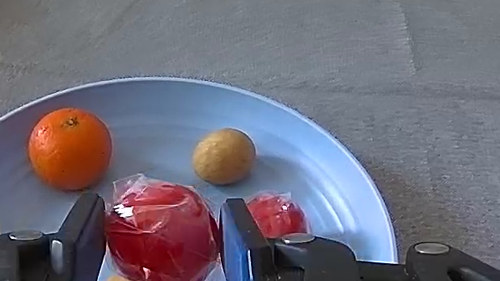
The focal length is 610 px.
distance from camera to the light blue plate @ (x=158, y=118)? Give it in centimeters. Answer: 30.9
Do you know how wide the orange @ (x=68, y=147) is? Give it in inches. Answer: 1.5
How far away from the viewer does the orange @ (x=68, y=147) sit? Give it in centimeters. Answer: 27.1
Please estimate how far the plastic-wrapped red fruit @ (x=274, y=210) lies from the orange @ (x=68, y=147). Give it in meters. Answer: 0.096
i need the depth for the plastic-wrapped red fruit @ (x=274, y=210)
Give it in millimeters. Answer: 236
